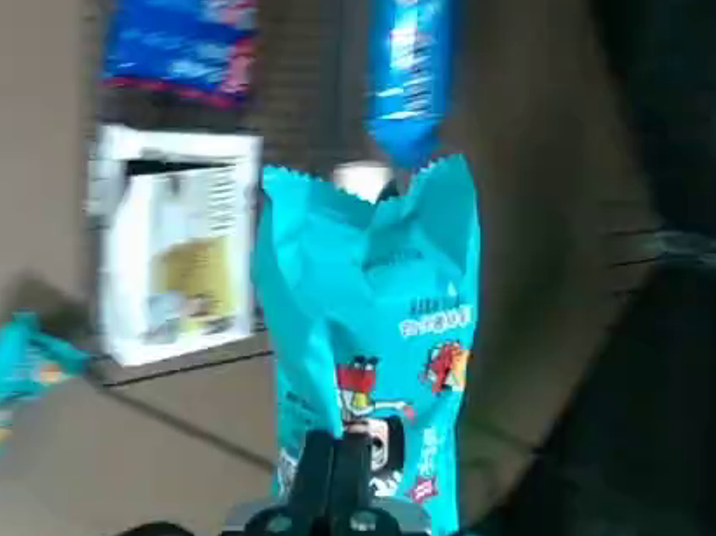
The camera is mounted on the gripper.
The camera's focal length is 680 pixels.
is the camera less than 100mm away from the point at (435,444)
[a] Yes
[b] No
Answer:
b
So how far is the point at (571,48) from the point at (185,393)?
[a] 265mm
[b] 589mm
[c] 178mm
[d] 395mm
Answer:
b
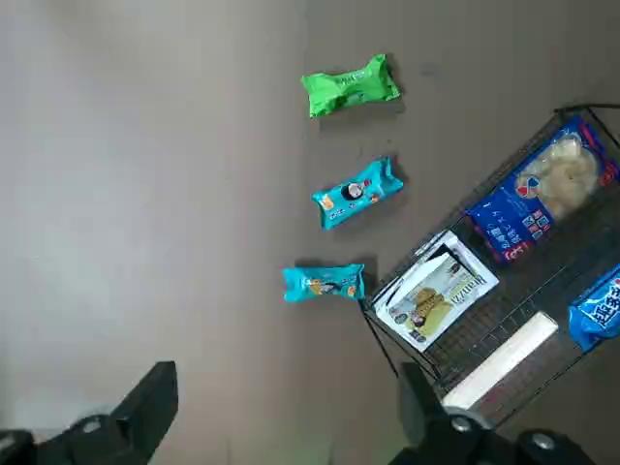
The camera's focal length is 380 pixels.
is the camera less than 900mm away from the point at (101,116)
[a] Yes
[b] No
Answer:
a
So how far is the point at (386,125) from the point at (101,116)?
[a] 416mm
[b] 87mm
[c] 190mm
[d] 909mm
Answer:
a
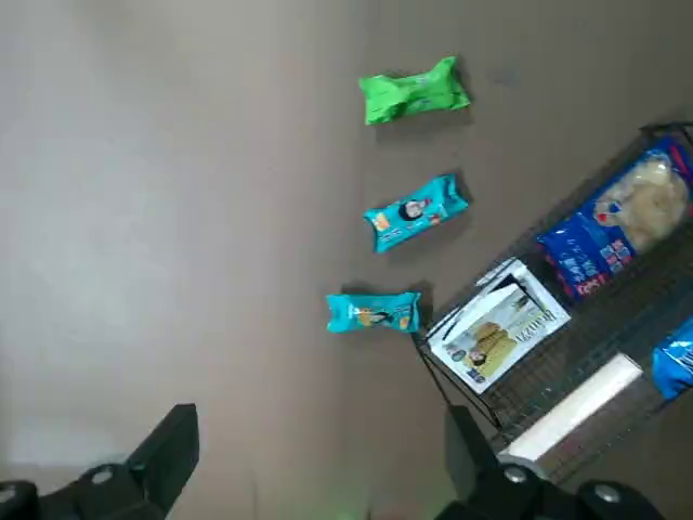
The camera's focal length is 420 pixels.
is the camera less than 800mm away from the point at (667,379)
[a] No
[b] Yes
Answer:
b
So how far is the point at (667,379) from the point at (635,440)?
[a] 319mm
[b] 156mm
Answer:
a
